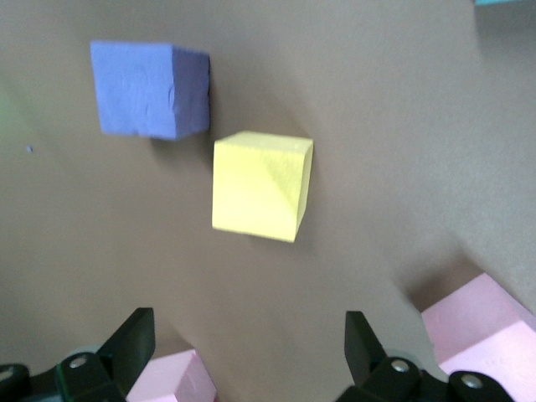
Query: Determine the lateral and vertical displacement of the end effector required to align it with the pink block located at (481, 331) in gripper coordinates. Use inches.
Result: right by 6.1 in and down by 1.1 in
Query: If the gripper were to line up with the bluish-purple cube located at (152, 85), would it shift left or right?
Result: left
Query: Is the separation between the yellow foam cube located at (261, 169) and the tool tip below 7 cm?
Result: no
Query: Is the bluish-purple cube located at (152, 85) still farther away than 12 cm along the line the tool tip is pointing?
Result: no
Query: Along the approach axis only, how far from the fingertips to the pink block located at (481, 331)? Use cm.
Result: 5.4 cm
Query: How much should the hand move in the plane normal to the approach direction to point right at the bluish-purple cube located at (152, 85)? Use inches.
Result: left by 2.6 in and up by 5.3 in
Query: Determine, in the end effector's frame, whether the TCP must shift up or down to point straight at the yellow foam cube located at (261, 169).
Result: up
